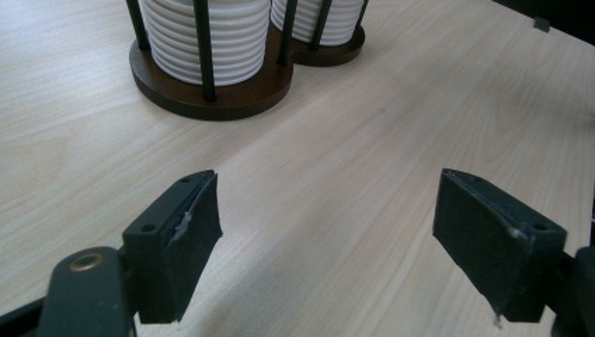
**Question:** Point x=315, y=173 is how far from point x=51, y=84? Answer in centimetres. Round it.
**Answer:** 16 centimetres

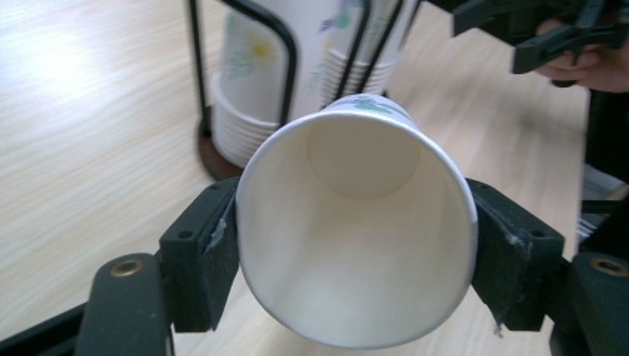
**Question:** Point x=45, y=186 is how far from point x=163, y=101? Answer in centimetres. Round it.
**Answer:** 10 centimetres

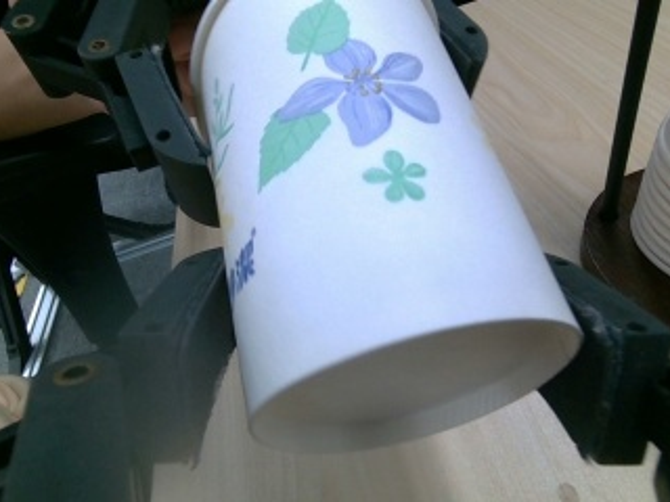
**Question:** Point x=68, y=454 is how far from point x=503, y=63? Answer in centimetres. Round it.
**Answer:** 37 centimetres

